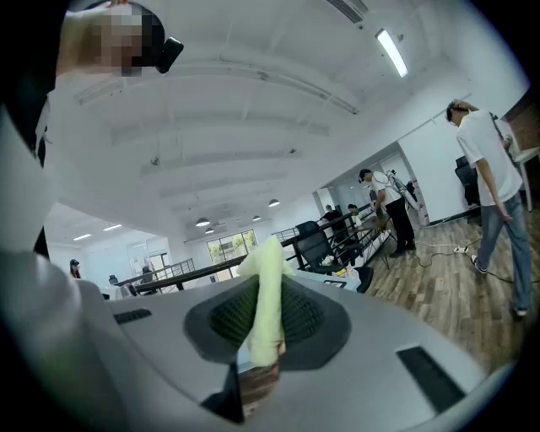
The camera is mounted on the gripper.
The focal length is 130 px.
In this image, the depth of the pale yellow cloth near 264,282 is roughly 9 centimeters.
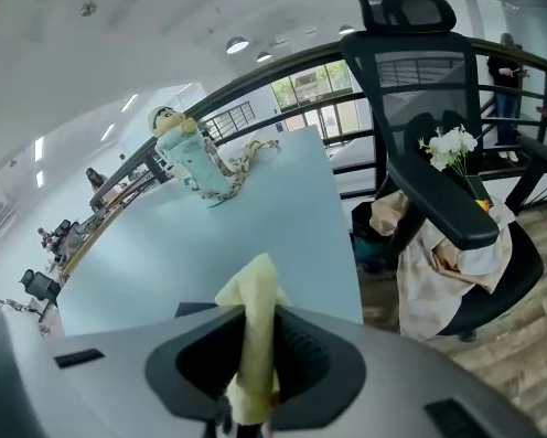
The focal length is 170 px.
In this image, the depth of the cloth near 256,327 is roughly 9 centimeters.
